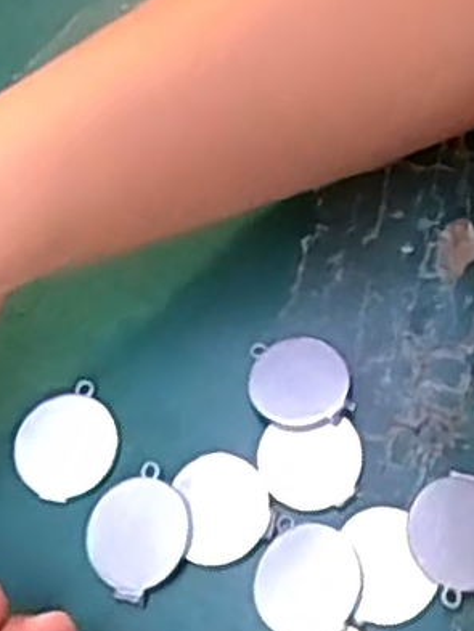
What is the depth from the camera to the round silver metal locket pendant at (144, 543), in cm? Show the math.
Edges: (94, 572), (182, 496)
Real span parallel to the image plane ≈ 3.2 cm
Span in the image = √((182 − 94)² + (572 − 496)²) = 116 px
Focal length ≈ 960 px
Distance from the camera = focal length × real span / span in the image = 960 × 3.2 / 116 = 26.5 cm
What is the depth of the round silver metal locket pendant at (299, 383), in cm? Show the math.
Edges: (247, 383), (351, 383)
Real span parallel to the image plane ≈ 3.1 cm
Span in the image = 351 − 247 = 104 px
Distance from the camera = focal length × real span / span in the image = 960 × 3.1 / 104 = 28.6 cm
